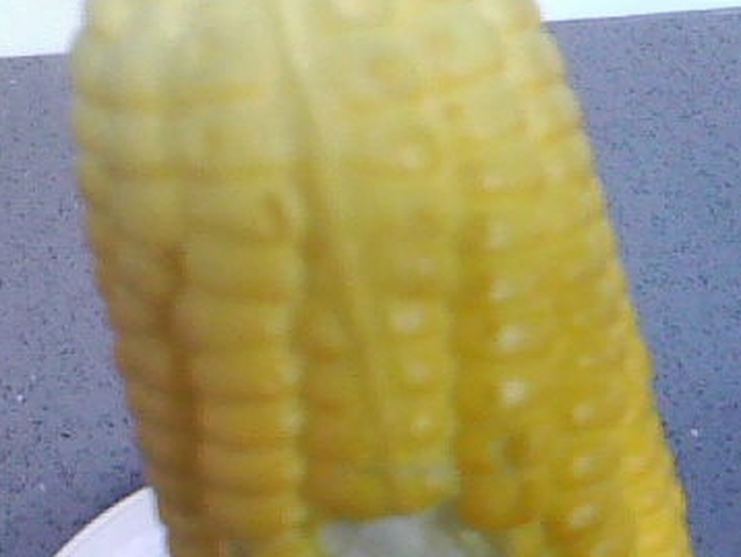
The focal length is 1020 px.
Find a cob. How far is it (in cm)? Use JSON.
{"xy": [386, 363], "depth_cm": 8.0}
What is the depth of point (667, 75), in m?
0.559
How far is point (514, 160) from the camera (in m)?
0.081
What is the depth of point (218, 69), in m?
0.076
